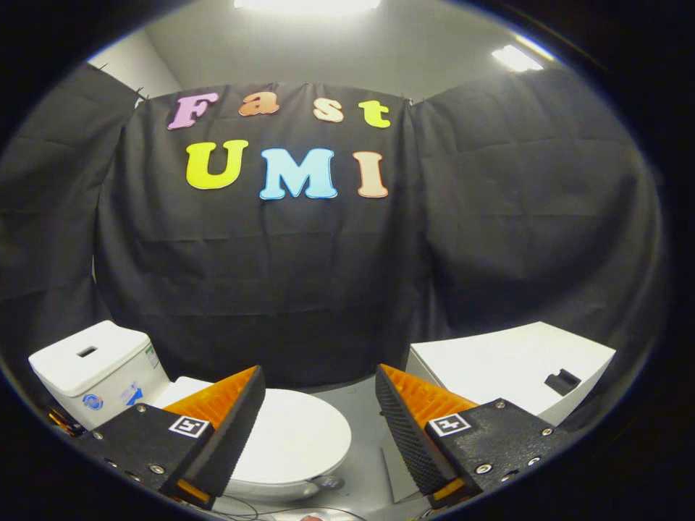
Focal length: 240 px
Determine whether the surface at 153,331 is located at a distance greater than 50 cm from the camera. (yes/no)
Yes

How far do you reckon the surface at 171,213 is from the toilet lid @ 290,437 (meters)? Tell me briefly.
The surface at 171,213 and the toilet lid @ 290,437 are 1.144 m apart.

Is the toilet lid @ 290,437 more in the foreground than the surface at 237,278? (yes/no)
Yes

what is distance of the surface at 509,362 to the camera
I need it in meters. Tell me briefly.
Looking through the camera, the surface at 509,362 is about 0.355 m away.

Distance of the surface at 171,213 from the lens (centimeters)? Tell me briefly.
The surface at 171,213 lies at roughly 88.9 cm from the camera.

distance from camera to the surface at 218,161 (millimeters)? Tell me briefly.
In camera coordinates, the surface at 218,161 has a depth of 992 mm.

